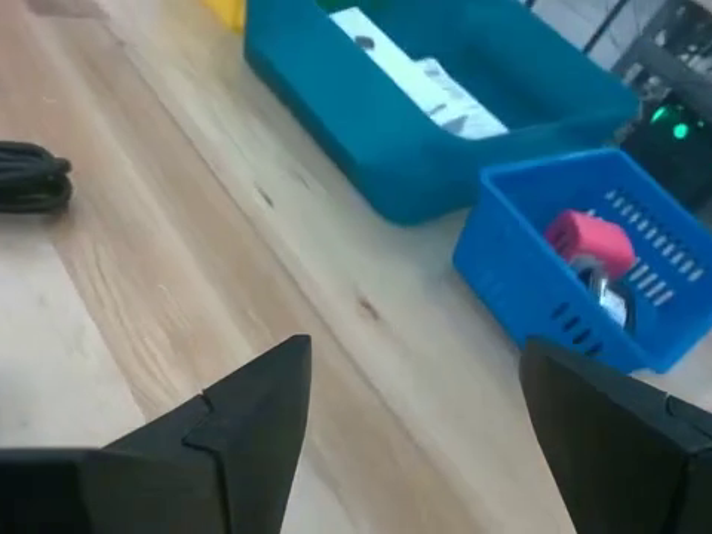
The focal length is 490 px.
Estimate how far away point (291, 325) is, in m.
0.200
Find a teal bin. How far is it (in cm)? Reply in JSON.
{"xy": [559, 103], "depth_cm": 41.3}
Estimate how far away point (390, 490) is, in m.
0.172
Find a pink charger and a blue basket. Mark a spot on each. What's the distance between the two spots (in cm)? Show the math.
Pink charger: at (589, 242), depth ≈ 27.3 cm
Blue basket: at (689, 281), depth ≈ 29.4 cm
Difference across the image ≈ 7.4 cm
Depth difference = 29.4 - 27.3 = 2.1 cm
Distance = √(difference across the image² + depth difference²) = √(7.4² + 2.1²) = 7.7 cm
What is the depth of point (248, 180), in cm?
24.4
